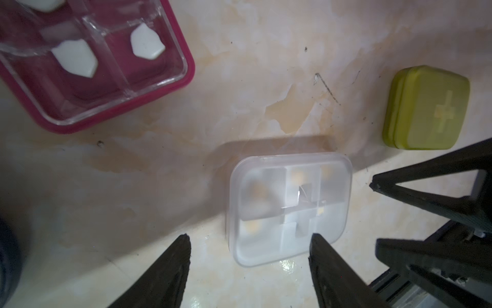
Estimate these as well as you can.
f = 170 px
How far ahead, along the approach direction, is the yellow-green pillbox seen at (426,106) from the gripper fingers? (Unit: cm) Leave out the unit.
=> 8.9
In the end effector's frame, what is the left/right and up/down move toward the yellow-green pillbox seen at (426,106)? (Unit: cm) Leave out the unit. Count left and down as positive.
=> [-15.8, -5.1]
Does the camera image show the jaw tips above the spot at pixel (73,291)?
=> yes
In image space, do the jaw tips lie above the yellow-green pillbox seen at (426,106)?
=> no
